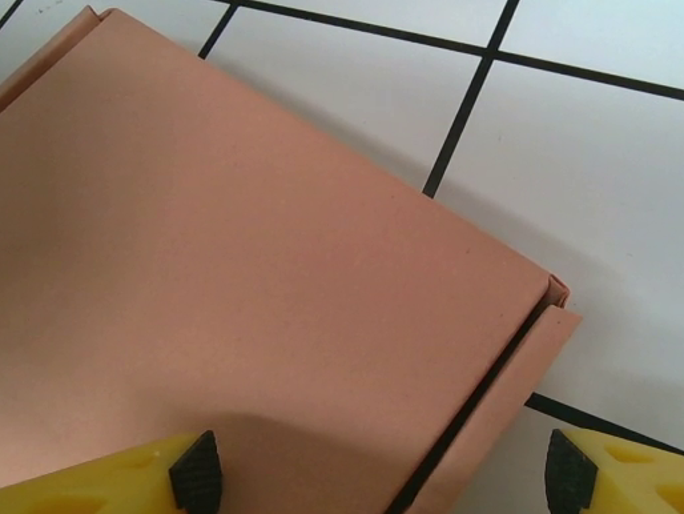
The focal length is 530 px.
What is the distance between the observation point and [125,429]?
102 mm

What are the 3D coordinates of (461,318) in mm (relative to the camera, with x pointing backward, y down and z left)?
(-98, 12, -22)

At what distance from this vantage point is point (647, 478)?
6.8 cm

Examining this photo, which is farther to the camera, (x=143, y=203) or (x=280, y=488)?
(x=143, y=203)

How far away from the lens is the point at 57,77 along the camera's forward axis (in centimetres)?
14.4

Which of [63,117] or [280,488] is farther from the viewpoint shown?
[63,117]

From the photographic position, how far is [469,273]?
0.101 meters

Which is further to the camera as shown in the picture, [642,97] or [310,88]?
[310,88]

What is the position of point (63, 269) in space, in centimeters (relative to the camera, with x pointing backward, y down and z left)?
(-11.9, 0.3, 6.2)

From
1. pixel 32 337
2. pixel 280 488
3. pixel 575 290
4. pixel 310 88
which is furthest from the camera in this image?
pixel 310 88

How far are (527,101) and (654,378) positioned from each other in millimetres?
87

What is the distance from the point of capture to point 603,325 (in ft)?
0.424

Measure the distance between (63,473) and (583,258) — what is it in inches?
4.90

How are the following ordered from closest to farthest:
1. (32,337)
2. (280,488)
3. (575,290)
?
(280,488), (32,337), (575,290)

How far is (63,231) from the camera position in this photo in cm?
12.3

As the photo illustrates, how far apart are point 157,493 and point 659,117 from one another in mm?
157

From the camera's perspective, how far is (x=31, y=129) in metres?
0.138

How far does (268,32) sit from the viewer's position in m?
0.193

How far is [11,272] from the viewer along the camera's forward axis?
0.400 feet

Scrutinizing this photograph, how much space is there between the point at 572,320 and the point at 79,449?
0.320ft

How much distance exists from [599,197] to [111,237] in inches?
4.94

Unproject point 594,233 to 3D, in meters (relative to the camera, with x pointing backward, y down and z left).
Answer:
(-0.139, -0.006, -0.068)

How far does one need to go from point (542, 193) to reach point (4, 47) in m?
0.219
